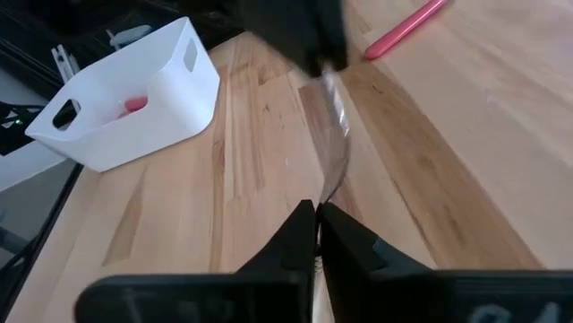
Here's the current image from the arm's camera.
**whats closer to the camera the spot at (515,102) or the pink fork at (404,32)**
spot at (515,102)

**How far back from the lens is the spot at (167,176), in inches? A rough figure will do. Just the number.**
12

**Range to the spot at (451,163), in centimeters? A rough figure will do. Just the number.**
19

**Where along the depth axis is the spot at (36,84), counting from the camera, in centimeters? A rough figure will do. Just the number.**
208

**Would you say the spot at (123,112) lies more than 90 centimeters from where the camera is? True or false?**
false

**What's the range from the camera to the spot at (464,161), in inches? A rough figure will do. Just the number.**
7

